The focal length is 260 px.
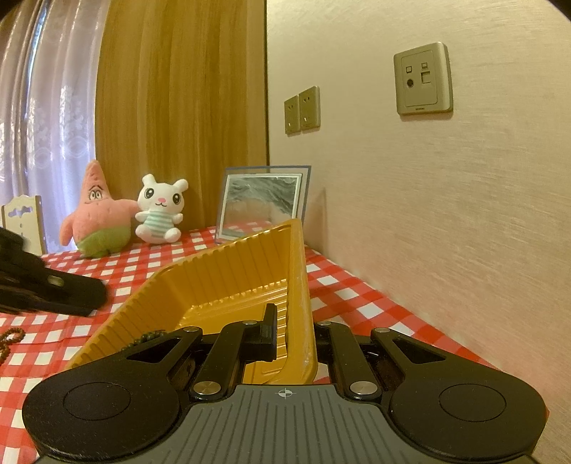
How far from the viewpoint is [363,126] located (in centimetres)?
36.6

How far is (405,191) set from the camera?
313 millimetres

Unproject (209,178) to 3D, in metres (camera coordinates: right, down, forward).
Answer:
(-0.217, -0.195, 0.723)

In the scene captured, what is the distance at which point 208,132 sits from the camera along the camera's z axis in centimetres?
68.3

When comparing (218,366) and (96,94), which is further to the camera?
(96,94)

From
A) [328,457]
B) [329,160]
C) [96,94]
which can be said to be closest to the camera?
[328,457]

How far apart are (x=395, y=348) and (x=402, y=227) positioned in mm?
293

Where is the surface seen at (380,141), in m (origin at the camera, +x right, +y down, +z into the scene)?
(0.133, -0.148, 0.338)

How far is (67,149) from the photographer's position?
1.111m

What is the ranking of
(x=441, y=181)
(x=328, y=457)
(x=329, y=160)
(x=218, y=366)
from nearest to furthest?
(x=328, y=457) < (x=218, y=366) < (x=441, y=181) < (x=329, y=160)

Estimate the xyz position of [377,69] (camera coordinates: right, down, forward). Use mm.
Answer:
(130, -253, 303)

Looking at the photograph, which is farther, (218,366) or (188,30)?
(188,30)

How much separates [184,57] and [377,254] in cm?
72.6

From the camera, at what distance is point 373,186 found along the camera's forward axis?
37.3 centimetres

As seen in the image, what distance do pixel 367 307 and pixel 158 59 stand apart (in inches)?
31.56

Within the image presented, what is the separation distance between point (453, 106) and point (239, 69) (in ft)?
2.151

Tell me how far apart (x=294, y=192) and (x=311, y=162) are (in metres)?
0.101

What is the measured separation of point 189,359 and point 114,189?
0.733 m

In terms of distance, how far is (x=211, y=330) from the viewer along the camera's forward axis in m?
0.270

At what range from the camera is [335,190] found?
0.471 meters

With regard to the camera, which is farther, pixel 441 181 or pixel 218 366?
pixel 441 181

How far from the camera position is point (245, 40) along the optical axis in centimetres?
62.8

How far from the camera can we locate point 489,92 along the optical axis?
16.8 centimetres
